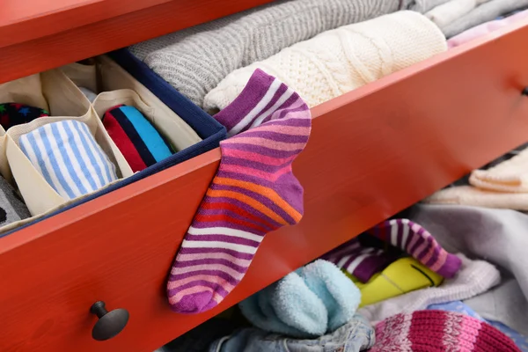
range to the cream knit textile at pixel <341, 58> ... 0.884 m
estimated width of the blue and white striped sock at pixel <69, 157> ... 0.070 m
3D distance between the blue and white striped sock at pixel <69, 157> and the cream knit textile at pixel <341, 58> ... 0.323 m
